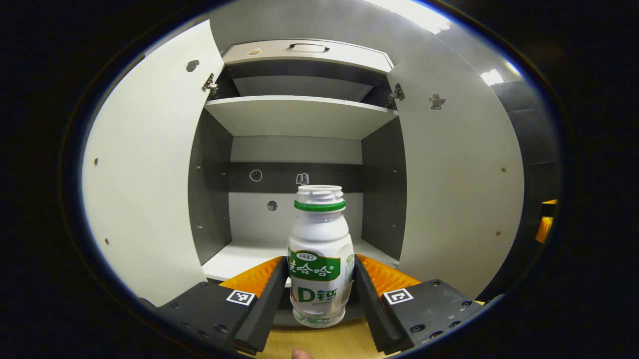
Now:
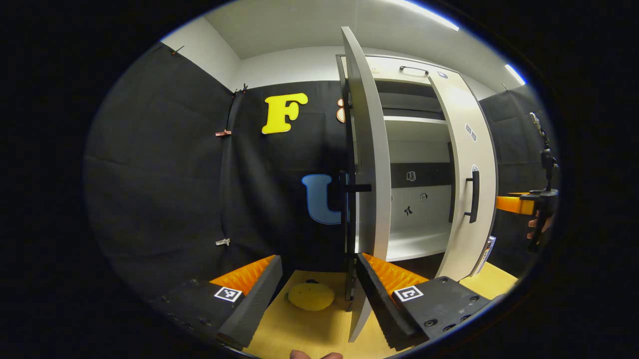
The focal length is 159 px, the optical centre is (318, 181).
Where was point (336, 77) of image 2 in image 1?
hidden
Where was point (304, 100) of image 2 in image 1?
hidden
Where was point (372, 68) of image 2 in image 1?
[254, 49]
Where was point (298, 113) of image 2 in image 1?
hidden
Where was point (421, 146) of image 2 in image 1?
[321, 143]
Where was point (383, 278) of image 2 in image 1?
on the gripper
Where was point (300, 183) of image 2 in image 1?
hidden
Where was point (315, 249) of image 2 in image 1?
hidden
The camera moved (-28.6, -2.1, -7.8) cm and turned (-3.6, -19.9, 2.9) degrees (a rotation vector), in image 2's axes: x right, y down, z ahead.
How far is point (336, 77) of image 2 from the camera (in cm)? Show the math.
Same point in image 1: hidden, so can't triangulate
Estimated depth ≈ 91.7 cm
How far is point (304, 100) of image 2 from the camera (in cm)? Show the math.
Same point in image 1: hidden, so can't triangulate
Estimated depth ≈ 91.6 cm
